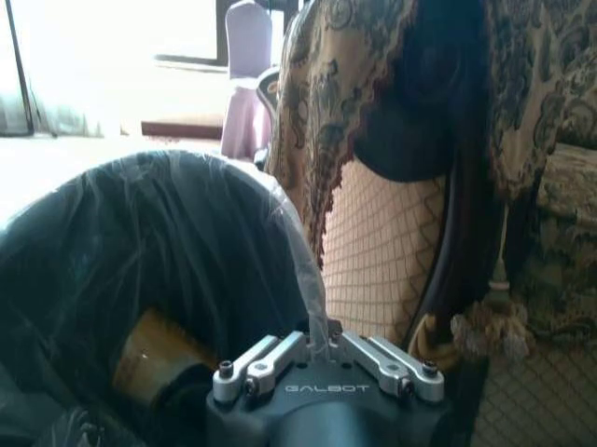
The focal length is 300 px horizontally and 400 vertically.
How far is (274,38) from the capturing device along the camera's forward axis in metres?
2.678

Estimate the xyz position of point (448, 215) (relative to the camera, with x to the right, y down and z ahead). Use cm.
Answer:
(20.3, -1.5, 41.9)

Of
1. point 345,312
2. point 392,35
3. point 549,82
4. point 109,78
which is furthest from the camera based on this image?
point 109,78

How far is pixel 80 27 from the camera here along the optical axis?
2.389m

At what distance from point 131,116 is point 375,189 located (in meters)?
2.621

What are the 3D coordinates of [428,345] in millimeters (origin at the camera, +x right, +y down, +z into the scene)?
(195, 133, 464)

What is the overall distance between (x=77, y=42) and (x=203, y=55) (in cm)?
96.7

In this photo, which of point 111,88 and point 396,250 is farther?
point 111,88

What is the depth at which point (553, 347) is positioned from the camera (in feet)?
1.542

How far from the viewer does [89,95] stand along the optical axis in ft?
8.246

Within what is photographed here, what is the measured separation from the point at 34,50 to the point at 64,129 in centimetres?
47.5

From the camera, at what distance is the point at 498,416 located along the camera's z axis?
53.7 centimetres

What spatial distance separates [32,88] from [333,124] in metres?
3.188

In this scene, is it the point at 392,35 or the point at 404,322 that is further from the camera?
the point at 404,322

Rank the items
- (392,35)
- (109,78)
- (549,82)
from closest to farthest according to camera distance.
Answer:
(392,35)
(549,82)
(109,78)

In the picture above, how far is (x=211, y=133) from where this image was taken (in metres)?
2.819

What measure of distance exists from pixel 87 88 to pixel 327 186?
2.932 metres

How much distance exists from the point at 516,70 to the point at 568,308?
28.3 cm

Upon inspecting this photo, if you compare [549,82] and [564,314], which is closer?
[549,82]

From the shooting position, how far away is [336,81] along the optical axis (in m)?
0.335

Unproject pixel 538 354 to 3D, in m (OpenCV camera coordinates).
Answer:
(0.377, 0.148, 0.479)

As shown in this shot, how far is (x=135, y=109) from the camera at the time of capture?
8.445ft

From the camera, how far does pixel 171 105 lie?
2.738 metres
